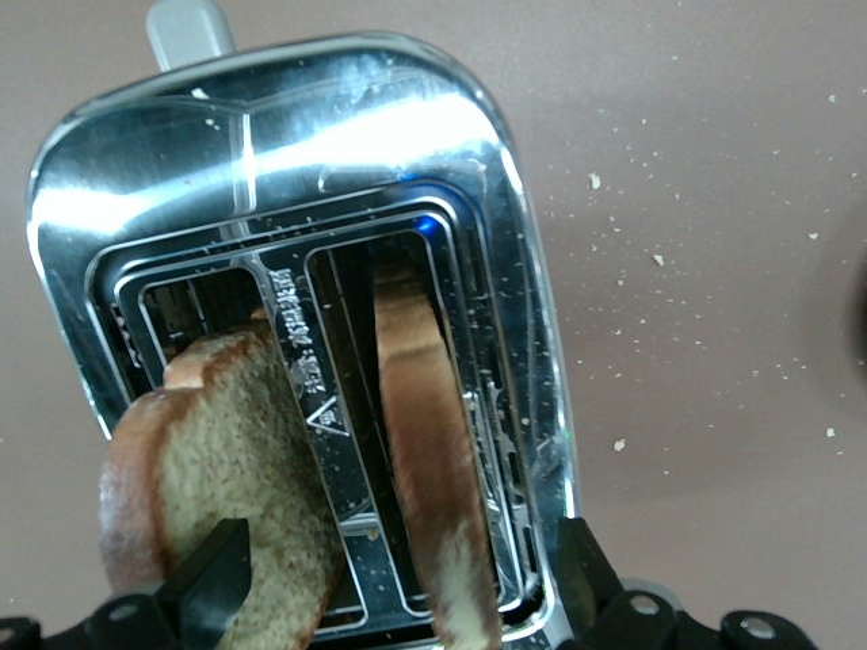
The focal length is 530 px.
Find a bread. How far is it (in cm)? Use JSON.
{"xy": [423, 406], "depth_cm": 13.0}
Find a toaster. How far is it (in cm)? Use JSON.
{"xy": [214, 190], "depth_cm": 14.5}
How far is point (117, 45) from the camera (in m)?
0.30
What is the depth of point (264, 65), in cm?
13.9
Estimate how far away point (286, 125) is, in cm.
14.1
